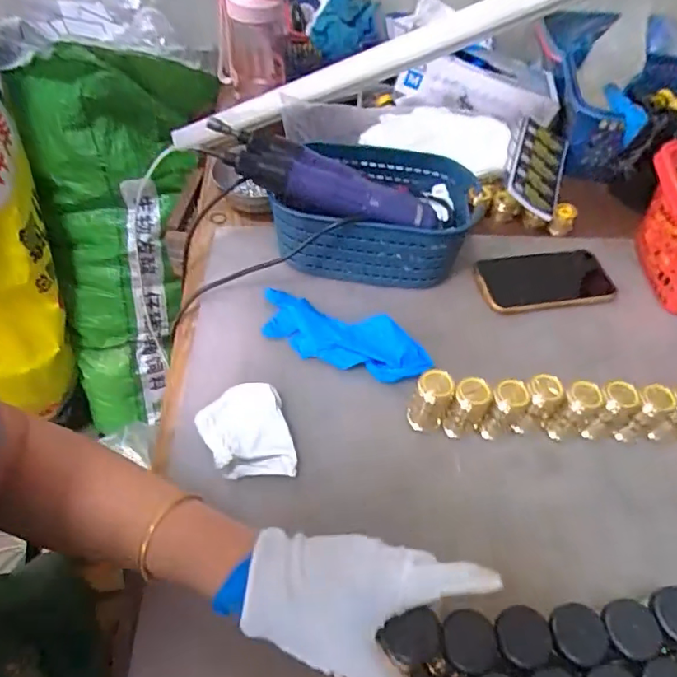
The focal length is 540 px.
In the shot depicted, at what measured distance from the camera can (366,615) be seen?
1.061ft

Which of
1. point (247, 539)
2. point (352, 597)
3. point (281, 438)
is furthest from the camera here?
point (281, 438)

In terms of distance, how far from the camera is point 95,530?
341mm

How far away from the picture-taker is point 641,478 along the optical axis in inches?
19.15

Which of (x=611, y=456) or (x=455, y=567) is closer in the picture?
(x=455, y=567)

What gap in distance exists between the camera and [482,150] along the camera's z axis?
0.686m

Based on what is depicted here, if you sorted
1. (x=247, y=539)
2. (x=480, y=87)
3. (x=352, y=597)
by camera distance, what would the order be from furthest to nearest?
(x=480, y=87) → (x=247, y=539) → (x=352, y=597)

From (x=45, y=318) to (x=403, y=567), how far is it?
0.703m

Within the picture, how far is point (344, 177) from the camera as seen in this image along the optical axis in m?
0.547

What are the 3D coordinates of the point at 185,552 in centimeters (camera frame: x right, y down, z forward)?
(-10.1, 14.1, 35.4)

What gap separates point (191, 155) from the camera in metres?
0.772

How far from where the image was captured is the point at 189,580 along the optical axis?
35.3cm

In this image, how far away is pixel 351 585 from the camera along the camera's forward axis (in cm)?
33.0

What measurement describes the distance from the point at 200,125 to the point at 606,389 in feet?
1.844

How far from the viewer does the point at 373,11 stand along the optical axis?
778 mm

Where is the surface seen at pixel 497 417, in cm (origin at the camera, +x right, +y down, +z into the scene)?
(14.0, 6.9, 47.2)

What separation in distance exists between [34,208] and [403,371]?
1.906ft

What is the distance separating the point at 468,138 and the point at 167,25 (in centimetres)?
47.7

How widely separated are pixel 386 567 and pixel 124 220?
2.235 feet

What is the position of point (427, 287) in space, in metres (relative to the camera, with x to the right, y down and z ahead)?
(0.100, -0.058, 0.602)

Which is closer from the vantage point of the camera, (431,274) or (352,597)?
(352,597)

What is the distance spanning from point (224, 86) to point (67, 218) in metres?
0.313
